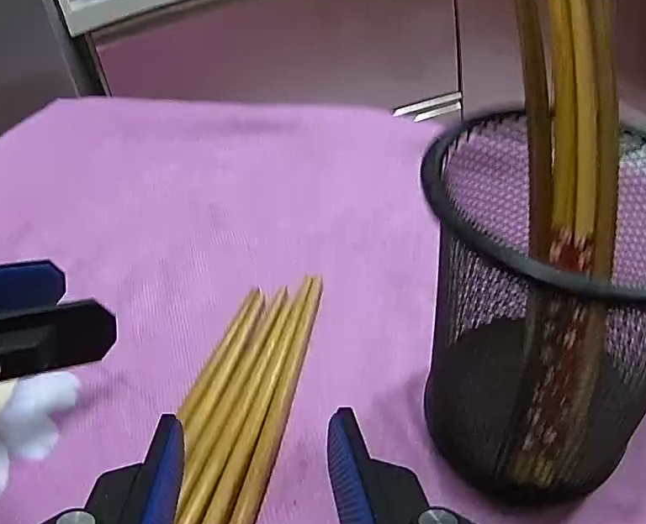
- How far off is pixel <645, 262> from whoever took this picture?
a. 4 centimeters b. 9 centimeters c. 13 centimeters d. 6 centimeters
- c.
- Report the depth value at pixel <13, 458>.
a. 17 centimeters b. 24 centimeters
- a.
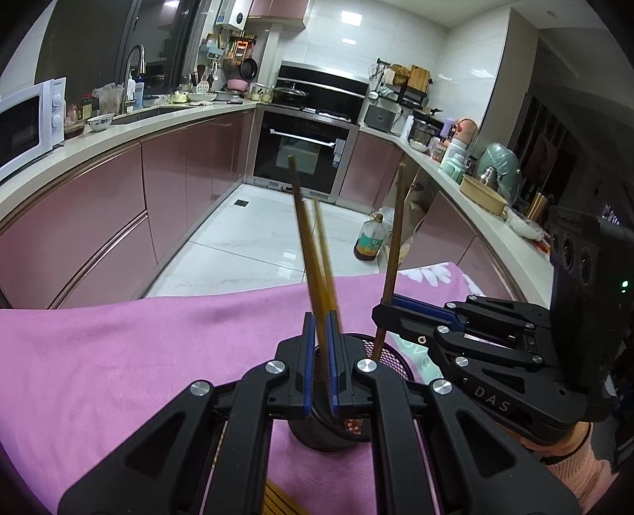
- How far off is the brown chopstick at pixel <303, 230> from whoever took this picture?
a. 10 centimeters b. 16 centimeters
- b.
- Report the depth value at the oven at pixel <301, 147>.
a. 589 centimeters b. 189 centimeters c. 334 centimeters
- b.
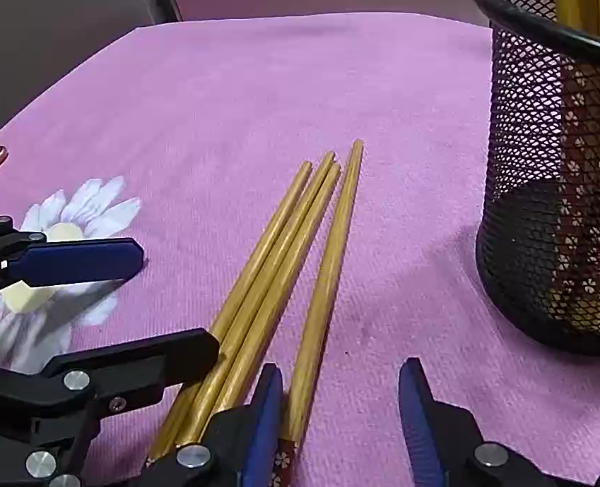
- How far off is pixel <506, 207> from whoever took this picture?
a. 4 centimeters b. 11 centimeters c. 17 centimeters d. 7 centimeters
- b.
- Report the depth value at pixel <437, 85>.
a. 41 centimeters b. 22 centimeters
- b.
